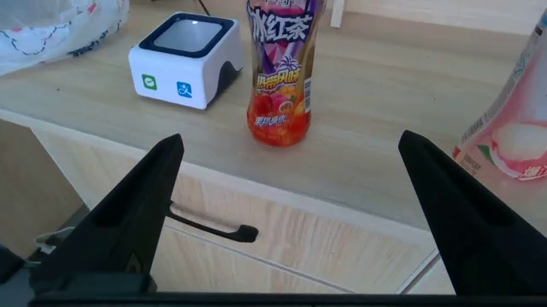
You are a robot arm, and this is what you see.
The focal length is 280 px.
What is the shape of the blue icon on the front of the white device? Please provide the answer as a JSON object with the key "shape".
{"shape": "square"}

Between the spot seen at (279, 72) and the white scanner box seen at (183, 59), what's closest to the camera?
the spot seen at (279, 72)

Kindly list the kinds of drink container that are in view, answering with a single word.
Bottles

Which is farther from the spot the photo was taken from, the surface at (396, 46) or the surface at (50, 184)?
the surface at (50, 184)

Looking at this photo, what's the depth of the surface at (182, 28)? Roughly is fine.
340 millimetres

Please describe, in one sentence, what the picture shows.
Two black gripper fingers extend towards a light wooden cabinet, on top of which stand a white device with a dark-framed top, a drink bottle with a purple label, a pink container and a white plastic bag.

Need depth of the pink bottle seen at (508, 128) from the camera. Roughly is fine.
198 millimetres

